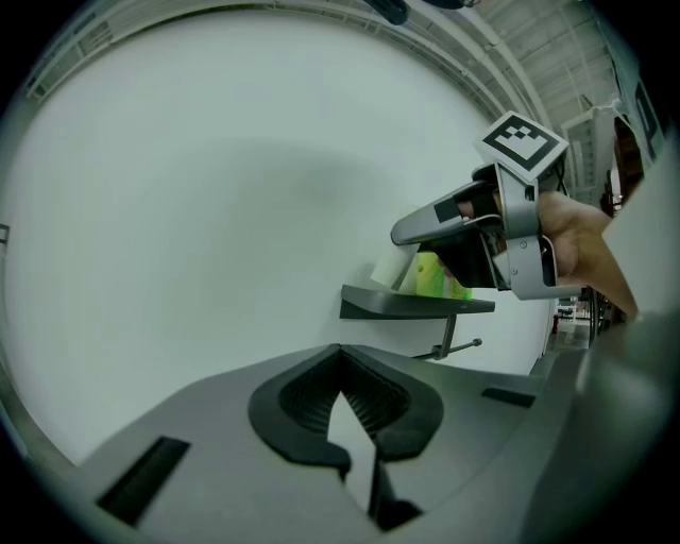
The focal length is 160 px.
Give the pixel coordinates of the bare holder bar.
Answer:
[458,346]

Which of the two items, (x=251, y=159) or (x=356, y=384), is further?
(x=251, y=159)

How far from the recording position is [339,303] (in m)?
0.227

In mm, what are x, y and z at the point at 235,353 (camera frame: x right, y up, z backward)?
(-139, -111, -178)

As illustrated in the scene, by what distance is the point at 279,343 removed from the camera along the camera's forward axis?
19.8cm

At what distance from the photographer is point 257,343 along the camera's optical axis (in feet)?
0.620

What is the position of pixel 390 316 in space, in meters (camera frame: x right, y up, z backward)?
(0.083, -0.075, -0.249)

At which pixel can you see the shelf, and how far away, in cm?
[414, 307], 15.1 cm

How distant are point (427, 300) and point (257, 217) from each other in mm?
233

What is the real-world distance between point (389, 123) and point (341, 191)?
0.246 m

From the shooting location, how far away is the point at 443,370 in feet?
0.209

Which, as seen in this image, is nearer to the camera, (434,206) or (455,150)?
(434,206)

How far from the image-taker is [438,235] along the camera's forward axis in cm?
13.4

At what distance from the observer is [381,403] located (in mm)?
66

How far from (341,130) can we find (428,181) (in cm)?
21.4

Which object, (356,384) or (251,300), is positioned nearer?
(356,384)

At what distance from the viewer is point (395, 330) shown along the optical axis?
10.11 inches

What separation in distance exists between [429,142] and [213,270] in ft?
1.778

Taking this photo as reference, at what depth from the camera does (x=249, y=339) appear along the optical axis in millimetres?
186
